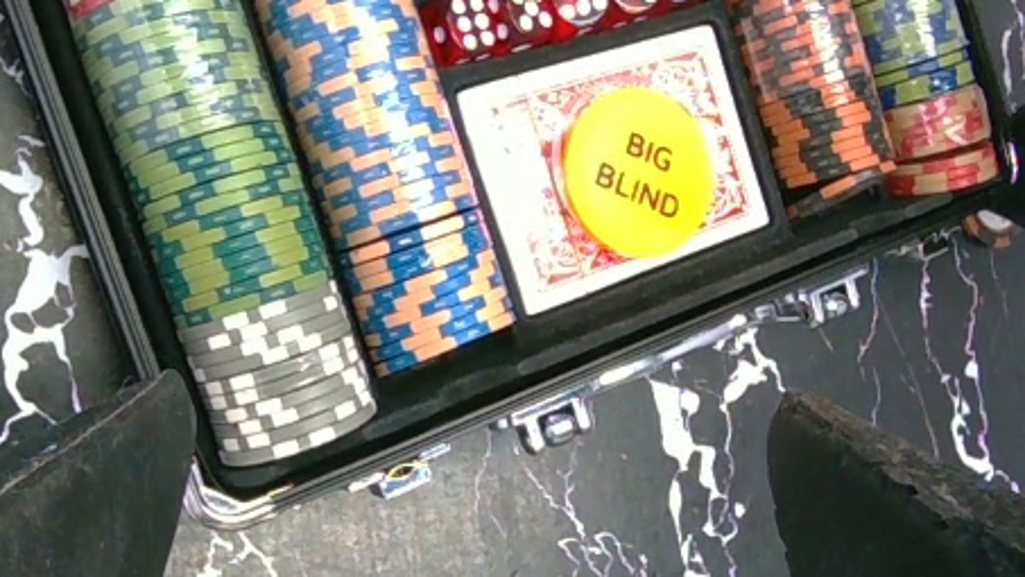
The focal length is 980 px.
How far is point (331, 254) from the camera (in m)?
0.249
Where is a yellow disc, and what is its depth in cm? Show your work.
Location: (641, 184)
Endpoints: (639, 89), (639, 256)
Size in the image = 256 − 89 = 167 px
Real size ≈ 4.8 cm
Distance from the camera = focal length × real size ÷ size in the image = 980 × 4.8 ÷ 167 = 28.2 cm
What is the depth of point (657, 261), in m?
0.291
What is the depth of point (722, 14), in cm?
30.4
